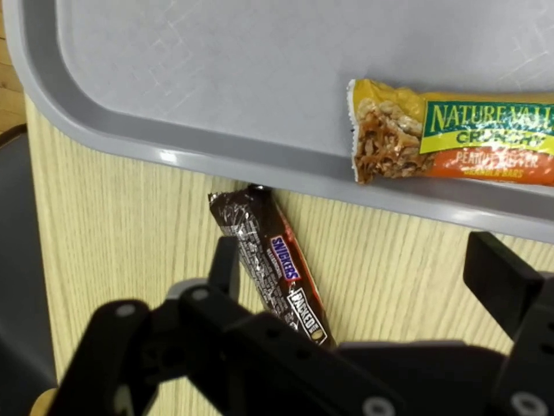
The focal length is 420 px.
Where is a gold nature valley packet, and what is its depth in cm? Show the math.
Location: (539, 139)
Opposite edges: (489, 180), (493, 94)
Size in the image = √((493 - 489)² + (180 - 94)²) = 86 px
Real size ≈ 3.8 cm
Distance from the camera = focal length × real size / size in the image = 420 × 3.8 / 86 = 18.6 cm
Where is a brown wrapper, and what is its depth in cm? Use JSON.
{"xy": [244, 210], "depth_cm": 22.8}
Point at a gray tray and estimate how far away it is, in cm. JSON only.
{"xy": [191, 84], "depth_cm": 22.9}
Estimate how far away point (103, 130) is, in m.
0.24
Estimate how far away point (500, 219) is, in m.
0.21
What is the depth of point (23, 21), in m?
0.22
